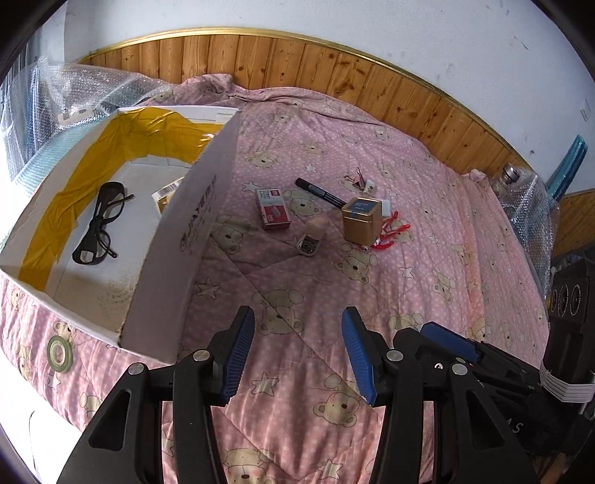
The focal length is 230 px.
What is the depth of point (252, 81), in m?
0.52
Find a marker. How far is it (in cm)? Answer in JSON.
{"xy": [320, 192], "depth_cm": 36.7}
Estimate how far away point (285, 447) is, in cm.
16.4
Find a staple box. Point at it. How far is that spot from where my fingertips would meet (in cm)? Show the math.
Where the fingertips would meet: at (297, 312), depth ≈ 13.1 cm
Staple box: at (273, 212), depth ≈ 31.3 cm
Forward = object depth - fingertip depth = 31.3 - 13.1 = 18.2 cm
Right of the fingertips ≈ -3.3 cm
Down from the fingertips ≈ -9.0 cm
Distance = √(forward² + right² + down²) = √(18.2² + (-3.3)² + (-9.0)²) = 20.6 cm
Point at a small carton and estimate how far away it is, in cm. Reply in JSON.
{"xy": [167, 193], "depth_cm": 24.0}
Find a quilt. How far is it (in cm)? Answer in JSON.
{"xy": [427, 290], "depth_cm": 31.7}
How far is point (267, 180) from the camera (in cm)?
37.0
